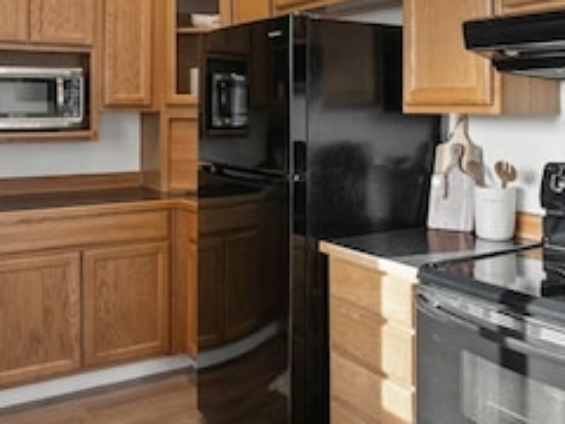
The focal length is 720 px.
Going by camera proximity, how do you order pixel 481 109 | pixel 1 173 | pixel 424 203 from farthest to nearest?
1. pixel 1 173
2. pixel 424 203
3. pixel 481 109

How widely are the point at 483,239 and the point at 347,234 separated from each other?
48cm

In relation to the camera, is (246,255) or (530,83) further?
(246,255)

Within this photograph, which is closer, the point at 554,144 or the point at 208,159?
the point at 554,144

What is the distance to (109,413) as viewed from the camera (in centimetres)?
345

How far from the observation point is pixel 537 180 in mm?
2498

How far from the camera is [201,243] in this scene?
3.19 meters

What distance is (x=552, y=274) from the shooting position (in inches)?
80.9

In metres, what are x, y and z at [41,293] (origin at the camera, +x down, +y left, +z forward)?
(0.36, 1.11, 3.44)

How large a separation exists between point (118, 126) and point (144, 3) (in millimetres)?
733

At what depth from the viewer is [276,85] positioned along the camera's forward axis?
101 inches

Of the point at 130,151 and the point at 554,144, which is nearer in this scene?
the point at 554,144

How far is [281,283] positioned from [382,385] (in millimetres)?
508

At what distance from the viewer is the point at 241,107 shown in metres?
2.80

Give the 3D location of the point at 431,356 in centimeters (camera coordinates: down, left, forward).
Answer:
(40, -42, 214)

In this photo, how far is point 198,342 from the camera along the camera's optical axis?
329cm

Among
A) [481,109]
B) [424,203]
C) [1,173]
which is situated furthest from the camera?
[1,173]

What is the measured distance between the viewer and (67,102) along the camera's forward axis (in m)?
3.61

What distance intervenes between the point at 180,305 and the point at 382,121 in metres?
1.62

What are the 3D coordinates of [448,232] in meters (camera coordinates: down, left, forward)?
(0.06, -0.60, 2.67)

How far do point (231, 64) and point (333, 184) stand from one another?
0.67m

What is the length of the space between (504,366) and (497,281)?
22cm

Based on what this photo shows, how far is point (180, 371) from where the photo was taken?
3928 mm
